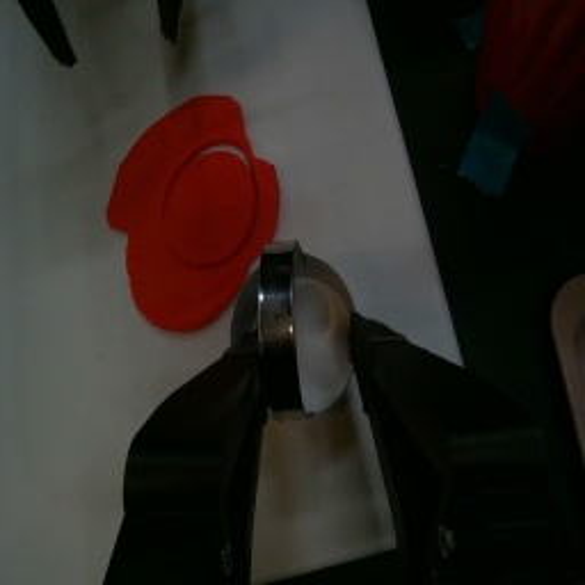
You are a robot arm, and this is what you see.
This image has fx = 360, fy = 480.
The image puts pixel (x=323, y=124) at a depth of 18 cm.
Straight-line distance, pixel (x=23, y=337) to pixel (x=337, y=51): 20 cm.
The scene depth at pixel (x=69, y=245) is 19 cm.
